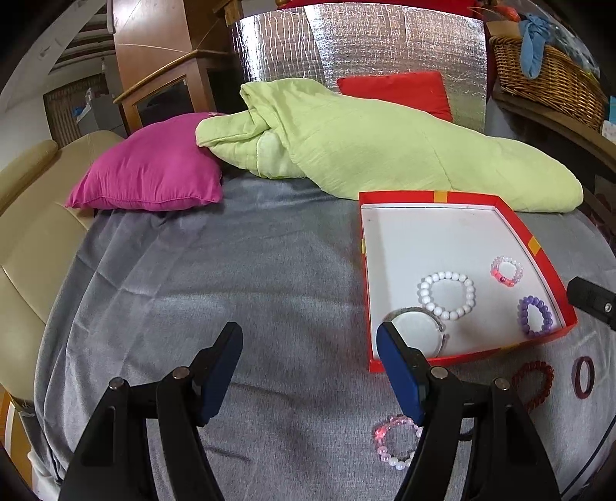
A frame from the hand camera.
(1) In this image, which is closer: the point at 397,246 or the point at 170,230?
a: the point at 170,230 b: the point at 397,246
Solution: b
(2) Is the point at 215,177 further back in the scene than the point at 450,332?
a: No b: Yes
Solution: b
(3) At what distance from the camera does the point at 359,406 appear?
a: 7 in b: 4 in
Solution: a
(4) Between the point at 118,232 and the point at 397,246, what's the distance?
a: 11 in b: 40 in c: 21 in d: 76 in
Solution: c
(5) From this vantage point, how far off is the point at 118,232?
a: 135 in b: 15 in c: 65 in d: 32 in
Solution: b
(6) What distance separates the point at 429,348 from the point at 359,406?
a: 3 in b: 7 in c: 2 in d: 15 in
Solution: a
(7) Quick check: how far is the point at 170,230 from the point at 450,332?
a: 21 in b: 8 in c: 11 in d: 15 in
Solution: a
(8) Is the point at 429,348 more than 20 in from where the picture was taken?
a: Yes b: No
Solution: b
